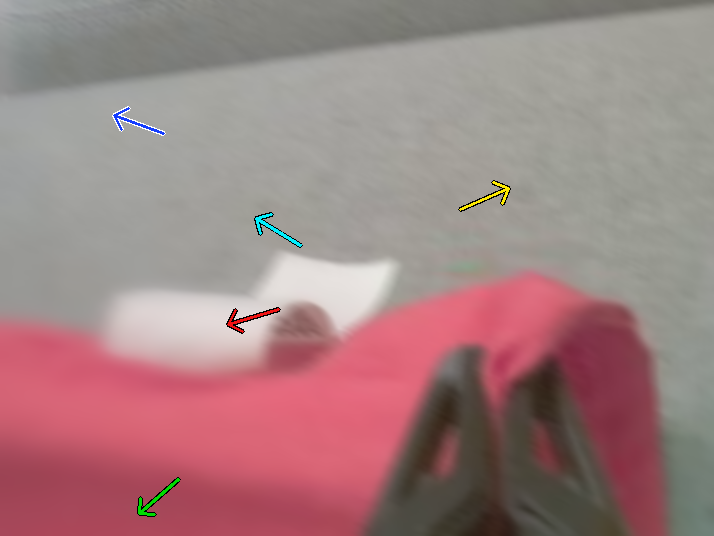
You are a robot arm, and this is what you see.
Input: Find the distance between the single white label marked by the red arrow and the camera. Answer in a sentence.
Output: It's about 0.158 m away.
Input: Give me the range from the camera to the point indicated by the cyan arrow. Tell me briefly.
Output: Around 0.229 m.
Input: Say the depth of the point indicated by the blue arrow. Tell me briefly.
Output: Depth: 0.303 m.
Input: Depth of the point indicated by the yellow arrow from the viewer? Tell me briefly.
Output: Close to 0.206 m.
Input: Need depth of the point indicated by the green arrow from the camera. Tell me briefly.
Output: 0.146 m or so.
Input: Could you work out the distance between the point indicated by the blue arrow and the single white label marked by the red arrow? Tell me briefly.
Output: Roughly 0.168 m.
